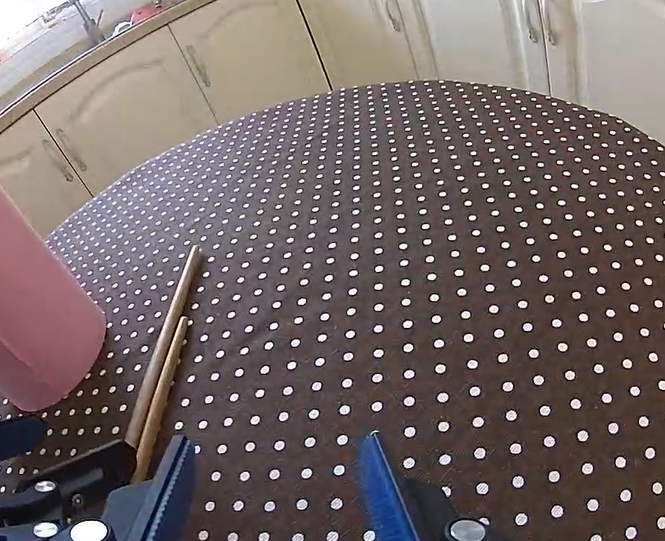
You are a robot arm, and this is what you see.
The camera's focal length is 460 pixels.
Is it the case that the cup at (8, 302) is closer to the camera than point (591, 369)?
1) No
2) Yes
1) No
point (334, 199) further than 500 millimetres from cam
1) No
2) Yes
1) No
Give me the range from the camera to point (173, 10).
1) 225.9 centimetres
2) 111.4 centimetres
2) 111.4 centimetres
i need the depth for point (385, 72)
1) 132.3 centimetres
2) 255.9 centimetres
1) 132.3 centimetres
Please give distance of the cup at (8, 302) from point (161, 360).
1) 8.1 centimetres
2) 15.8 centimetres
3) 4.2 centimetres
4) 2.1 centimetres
1) 8.1 centimetres
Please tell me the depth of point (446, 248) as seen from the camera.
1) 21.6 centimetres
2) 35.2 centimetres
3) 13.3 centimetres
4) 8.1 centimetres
1) 21.6 centimetres
